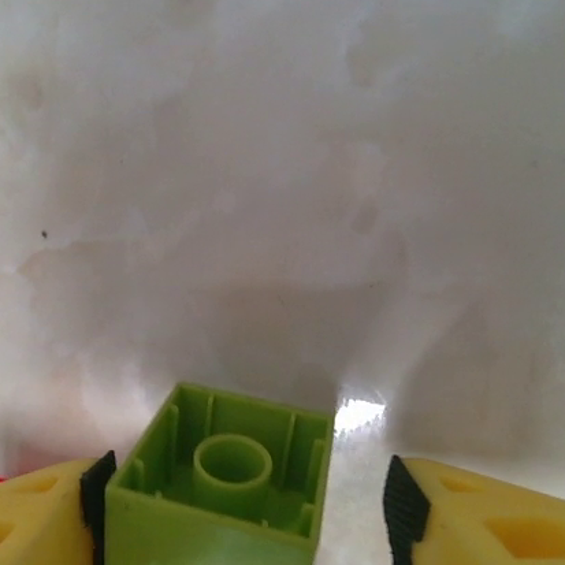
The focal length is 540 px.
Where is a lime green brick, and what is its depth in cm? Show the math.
Pixel: (218, 487)
Opposite edges: (108, 485), (322, 512)
Size in the image = √((322 − 108)² + (512 − 485)²) = 216 px
Actual size ≈ 3.2 cm
Distance = focal length × actual size / size in the image = 540 × 3.2 / 216 = 8.0 cm
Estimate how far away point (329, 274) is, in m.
0.092
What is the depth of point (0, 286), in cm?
10.8
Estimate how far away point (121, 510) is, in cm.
8.0
